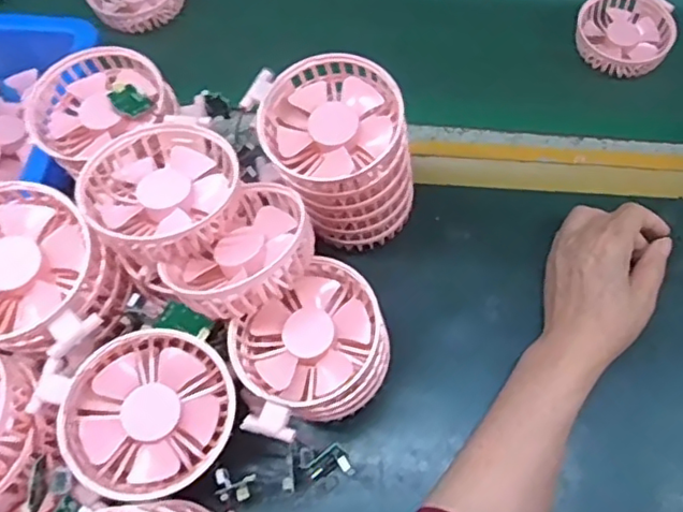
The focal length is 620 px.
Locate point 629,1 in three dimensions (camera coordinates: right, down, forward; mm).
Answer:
(284, -250, 557)

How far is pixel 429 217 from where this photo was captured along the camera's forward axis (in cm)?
51.8

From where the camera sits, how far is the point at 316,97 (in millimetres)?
413

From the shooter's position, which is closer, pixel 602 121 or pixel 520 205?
pixel 520 205

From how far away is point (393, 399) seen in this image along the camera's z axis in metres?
0.48

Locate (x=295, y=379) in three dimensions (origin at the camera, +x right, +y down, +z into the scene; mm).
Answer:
(-25, 74, 402)

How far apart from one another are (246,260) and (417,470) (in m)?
0.20

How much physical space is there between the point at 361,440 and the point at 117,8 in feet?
1.59

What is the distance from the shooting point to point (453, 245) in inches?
20.14

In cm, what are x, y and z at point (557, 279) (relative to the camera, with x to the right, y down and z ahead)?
(15.8, 1.7, 43.8)

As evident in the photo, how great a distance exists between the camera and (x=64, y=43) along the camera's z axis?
0.54 metres

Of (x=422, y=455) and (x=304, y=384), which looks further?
(x=422, y=455)

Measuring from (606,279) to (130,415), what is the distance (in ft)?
1.02

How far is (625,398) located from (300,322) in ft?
0.81

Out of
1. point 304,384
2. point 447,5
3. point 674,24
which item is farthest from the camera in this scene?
point 447,5

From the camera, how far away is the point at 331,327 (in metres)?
0.40

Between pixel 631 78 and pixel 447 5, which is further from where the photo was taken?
pixel 447 5

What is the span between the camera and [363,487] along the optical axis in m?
0.46

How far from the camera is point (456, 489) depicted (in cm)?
39.5

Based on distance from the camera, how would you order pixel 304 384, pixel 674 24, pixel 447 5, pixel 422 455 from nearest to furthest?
pixel 304 384
pixel 422 455
pixel 674 24
pixel 447 5

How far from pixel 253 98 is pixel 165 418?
0.20m

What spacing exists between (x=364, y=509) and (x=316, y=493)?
1.39 inches

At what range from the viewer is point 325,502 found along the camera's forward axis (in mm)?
454
